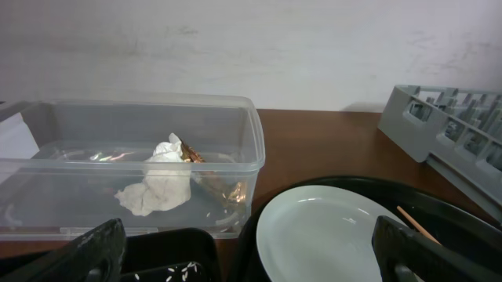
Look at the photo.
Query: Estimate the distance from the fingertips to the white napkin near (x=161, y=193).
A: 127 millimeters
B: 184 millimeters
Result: B: 184 millimeters
